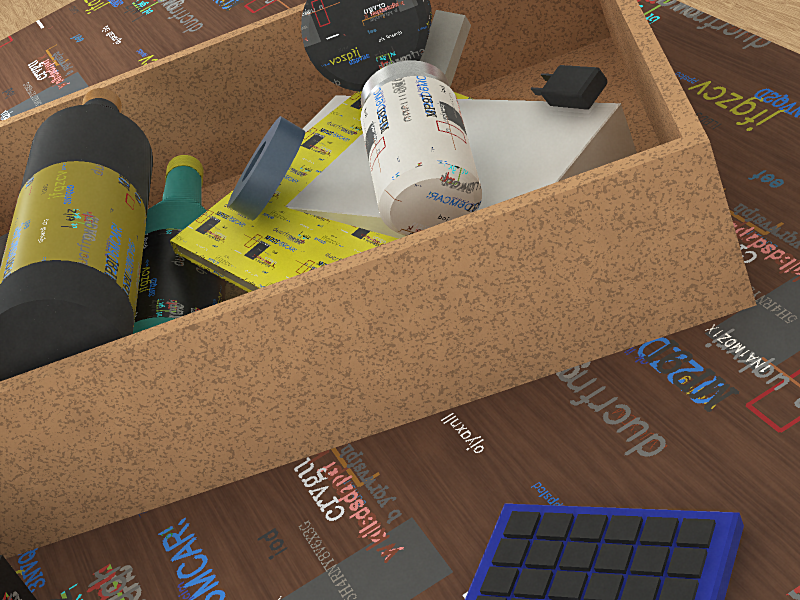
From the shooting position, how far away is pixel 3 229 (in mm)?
1231

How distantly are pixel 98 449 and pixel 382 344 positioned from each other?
0.619ft

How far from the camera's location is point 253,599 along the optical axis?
31.88 inches

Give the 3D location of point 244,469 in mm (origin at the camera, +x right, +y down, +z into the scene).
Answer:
(-97, 106, 894)

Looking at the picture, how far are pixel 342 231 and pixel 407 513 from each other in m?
0.22

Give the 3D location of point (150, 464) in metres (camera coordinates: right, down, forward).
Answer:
(-0.155, 0.102, 0.886)

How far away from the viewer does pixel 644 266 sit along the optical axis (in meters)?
0.83

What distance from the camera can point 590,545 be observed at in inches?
28.58

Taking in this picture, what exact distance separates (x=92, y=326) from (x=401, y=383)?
18.8cm

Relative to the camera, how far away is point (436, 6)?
114.2cm

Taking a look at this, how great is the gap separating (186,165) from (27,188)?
210 millimetres

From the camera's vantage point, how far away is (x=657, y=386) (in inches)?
32.50

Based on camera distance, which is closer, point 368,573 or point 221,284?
point 368,573

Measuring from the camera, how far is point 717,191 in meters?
0.80

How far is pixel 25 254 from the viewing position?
88.2cm

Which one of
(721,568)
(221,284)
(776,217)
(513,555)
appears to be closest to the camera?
(721,568)

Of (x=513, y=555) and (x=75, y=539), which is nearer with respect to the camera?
(x=513, y=555)
